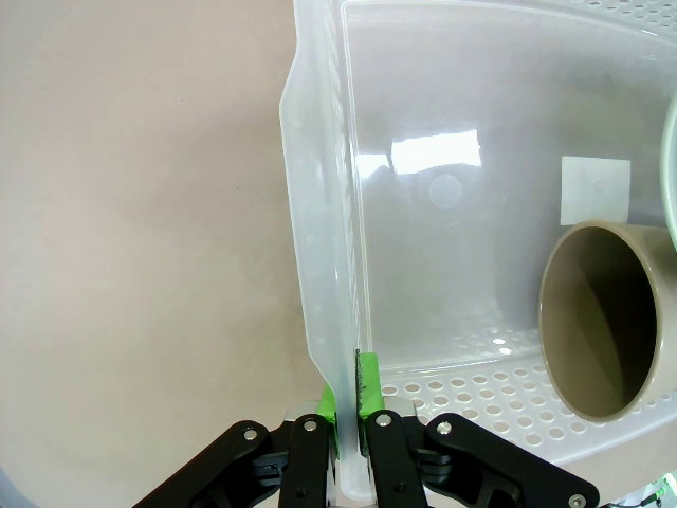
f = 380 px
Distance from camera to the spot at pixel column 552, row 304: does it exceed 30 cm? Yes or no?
no
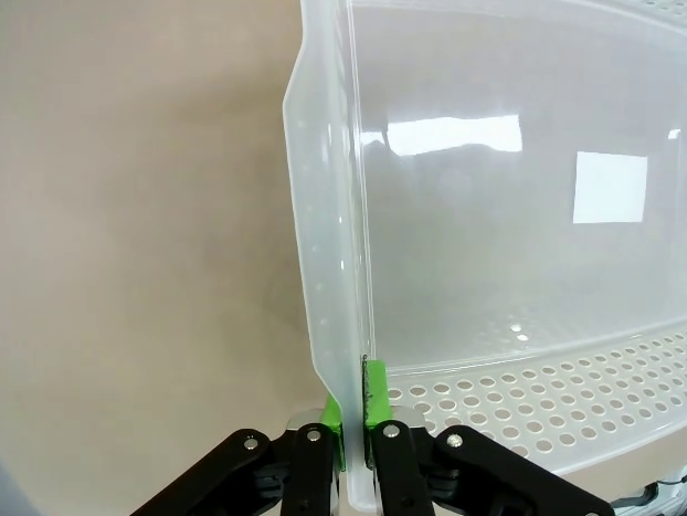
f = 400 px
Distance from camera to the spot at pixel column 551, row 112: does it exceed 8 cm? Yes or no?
yes
